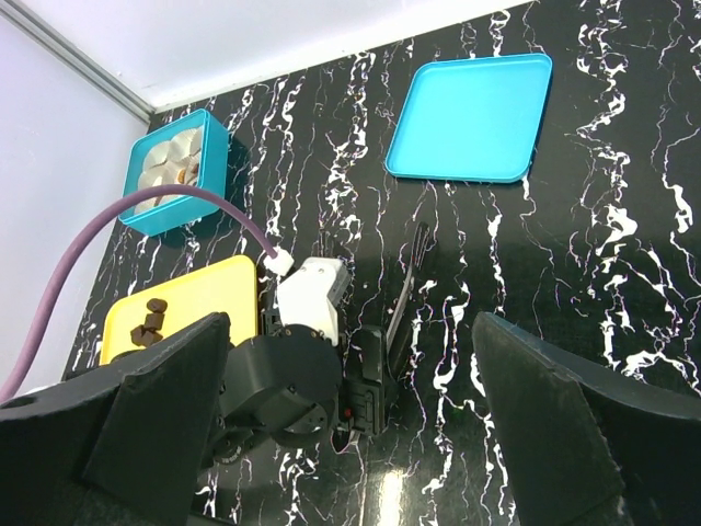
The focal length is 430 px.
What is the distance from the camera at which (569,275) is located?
438 mm

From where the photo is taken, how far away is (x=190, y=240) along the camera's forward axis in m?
0.719

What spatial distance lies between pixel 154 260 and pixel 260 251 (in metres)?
0.229

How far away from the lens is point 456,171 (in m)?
0.538

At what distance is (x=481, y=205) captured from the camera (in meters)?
0.510

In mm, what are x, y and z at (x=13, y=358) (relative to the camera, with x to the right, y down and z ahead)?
(-586, 156, 728)

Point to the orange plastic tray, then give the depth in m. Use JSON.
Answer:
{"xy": [208, 289], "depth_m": 0.651}

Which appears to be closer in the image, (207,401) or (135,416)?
(135,416)

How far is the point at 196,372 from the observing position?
4.66 inches

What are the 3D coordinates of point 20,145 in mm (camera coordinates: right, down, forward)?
(-588, -215, 744)

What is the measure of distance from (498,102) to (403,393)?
38.2 centimetres

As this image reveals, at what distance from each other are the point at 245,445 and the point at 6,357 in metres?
0.660

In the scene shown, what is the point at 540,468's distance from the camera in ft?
0.318

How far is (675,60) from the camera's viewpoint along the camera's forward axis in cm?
47.2

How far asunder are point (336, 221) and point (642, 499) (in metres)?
0.545

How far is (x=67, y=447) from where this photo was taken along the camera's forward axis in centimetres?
6.6

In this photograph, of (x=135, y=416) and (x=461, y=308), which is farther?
(x=461, y=308)
